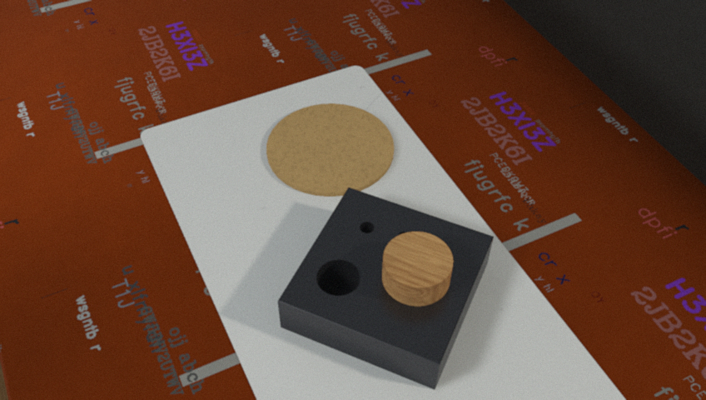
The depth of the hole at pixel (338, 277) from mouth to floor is 3 cm.
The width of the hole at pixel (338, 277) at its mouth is 3 cm.
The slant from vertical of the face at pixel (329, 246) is 90°.
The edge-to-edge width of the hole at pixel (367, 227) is 1 cm.
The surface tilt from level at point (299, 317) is 90°.
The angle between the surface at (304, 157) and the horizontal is 0°.
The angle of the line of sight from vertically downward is 42°.
